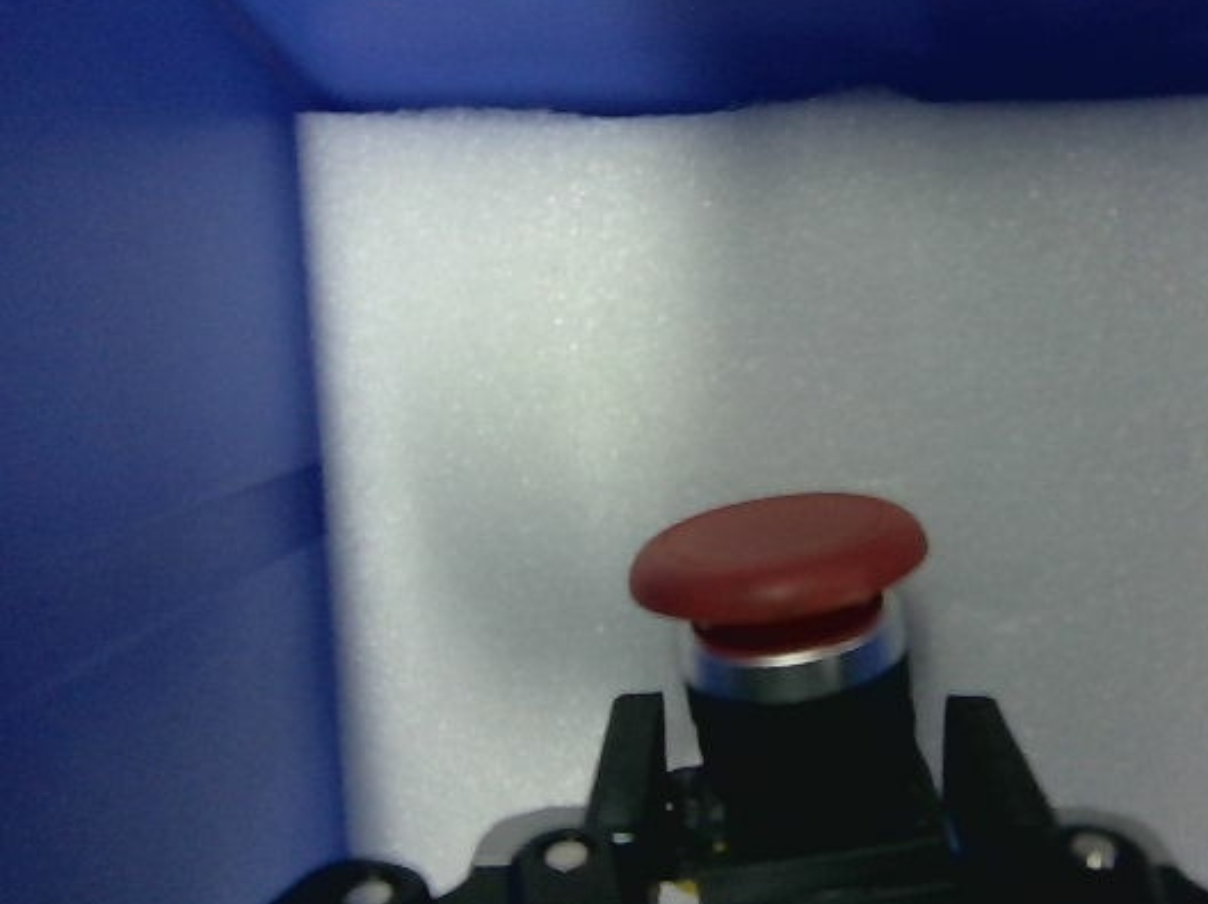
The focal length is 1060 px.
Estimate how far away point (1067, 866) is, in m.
0.110
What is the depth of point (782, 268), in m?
0.161
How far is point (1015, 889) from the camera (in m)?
0.117
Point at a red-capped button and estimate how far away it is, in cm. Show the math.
Position in the image: (772, 560)
Edge pixels: (632, 580), (925, 538)
Size in pixels = √((925 - 632)² + (580 - 538)²) = 296 px
Physical size ≈ 3.9 cm
Depth = focal length × physical size / size in pixels = 1060 × 3.9 / 296 = 14.0 cm
